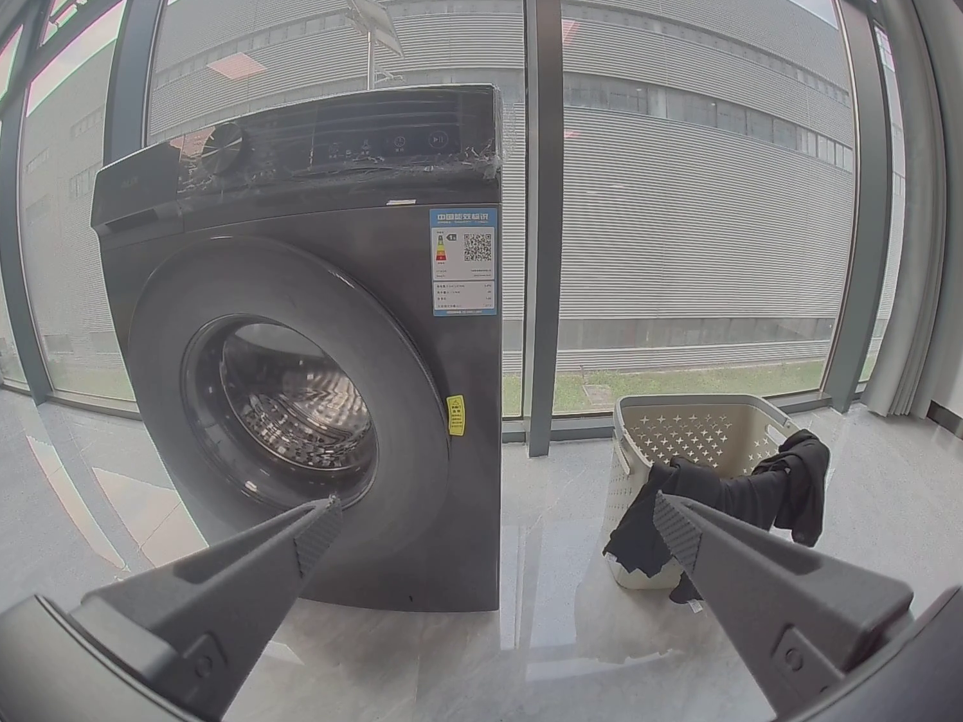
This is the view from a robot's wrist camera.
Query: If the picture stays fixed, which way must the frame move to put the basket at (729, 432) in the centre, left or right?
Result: right
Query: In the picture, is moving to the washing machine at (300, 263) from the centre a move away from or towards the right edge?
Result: away from
